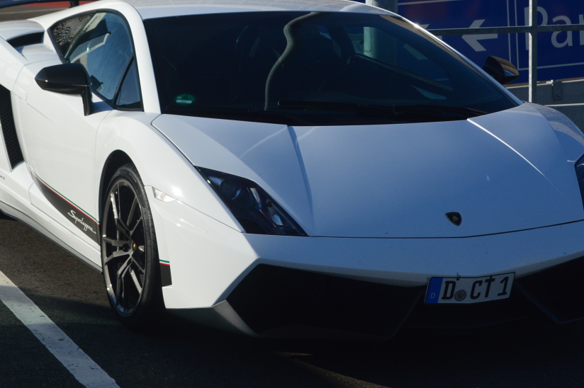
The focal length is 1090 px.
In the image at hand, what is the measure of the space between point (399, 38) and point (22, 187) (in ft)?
6.65

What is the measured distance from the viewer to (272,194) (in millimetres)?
3865

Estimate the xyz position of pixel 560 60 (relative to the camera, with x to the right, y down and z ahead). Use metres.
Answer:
(2.49, -1.24, 10.02)

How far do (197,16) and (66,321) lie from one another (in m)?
1.49

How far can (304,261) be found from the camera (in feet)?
12.2

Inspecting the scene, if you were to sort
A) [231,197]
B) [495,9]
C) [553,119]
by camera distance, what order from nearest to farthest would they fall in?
[231,197] → [553,119] → [495,9]

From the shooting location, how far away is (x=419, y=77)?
491cm

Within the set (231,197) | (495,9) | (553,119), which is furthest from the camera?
(495,9)

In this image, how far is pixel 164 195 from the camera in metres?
4.05

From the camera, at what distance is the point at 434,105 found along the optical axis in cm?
465

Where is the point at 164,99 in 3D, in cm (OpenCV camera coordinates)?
(-52, -39, 450)

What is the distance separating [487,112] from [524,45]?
210 inches

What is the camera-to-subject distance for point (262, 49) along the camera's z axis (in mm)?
4824

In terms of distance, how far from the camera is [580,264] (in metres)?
3.97

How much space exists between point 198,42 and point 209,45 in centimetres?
5

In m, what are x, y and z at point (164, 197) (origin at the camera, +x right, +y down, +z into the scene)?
(-0.47, 0.01, 4.05)

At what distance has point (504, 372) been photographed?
4001mm

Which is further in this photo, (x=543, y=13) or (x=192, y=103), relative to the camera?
(x=543, y=13)

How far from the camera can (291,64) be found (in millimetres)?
4768

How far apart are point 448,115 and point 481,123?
0.14 m

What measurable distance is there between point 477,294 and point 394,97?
1.21 m

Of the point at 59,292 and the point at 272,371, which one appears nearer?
the point at 272,371

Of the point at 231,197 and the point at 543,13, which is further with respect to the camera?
the point at 543,13
